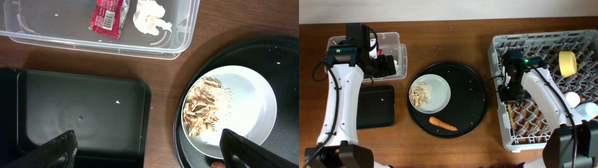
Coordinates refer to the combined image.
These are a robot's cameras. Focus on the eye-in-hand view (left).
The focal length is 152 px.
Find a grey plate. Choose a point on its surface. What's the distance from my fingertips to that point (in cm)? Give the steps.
Where the fingertips would meet: at (148, 138), depth ~ 9.5 cm
Grey plate: at (247, 107), depth ~ 30.7 cm
Ahead = object depth - fingertip depth = 30.7 - 9.5 = 21.2 cm
Right of the fingertips ~ 20.0 cm
Down from the fingertips ~ 1.3 cm
Straight-line distance = sqrt(ahead**2 + right**2 + down**2) = sqrt(21.2**2 + 20.0**2 + 1.3**2) = 29.2 cm
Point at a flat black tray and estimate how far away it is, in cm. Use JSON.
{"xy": [84, 112], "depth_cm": 30.1}
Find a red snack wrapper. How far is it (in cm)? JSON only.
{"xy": [108, 13], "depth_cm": 26.2}
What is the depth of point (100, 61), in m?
0.292
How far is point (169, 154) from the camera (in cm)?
32.0
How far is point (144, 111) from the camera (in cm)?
30.4
